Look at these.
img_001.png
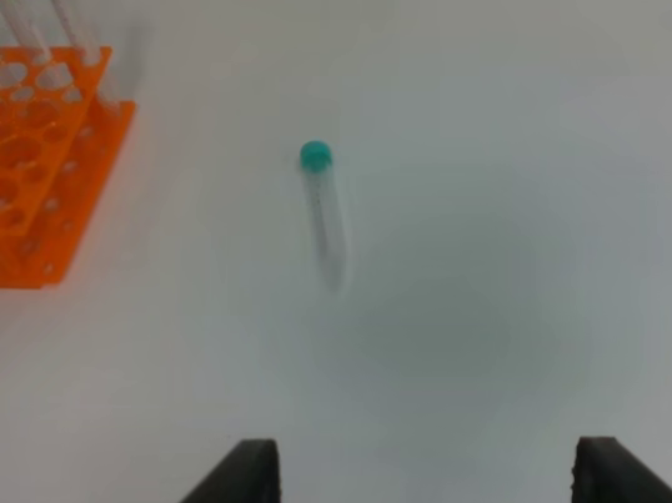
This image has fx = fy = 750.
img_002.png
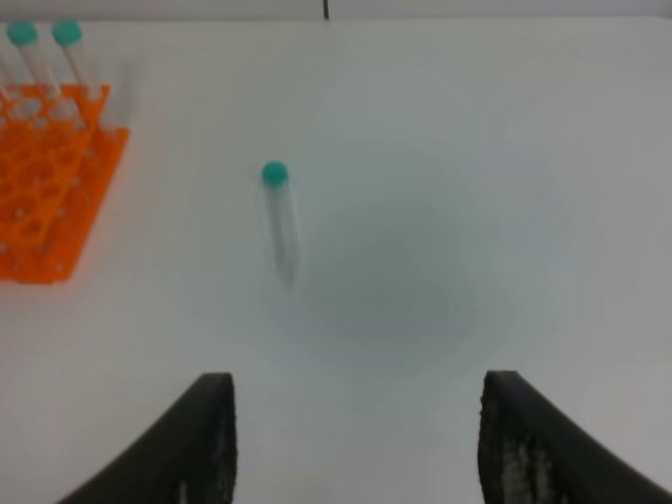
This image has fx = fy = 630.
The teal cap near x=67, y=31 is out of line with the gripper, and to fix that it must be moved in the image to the right.
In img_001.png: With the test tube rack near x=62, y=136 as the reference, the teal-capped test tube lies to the right in the picture.
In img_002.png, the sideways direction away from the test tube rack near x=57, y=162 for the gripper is right.
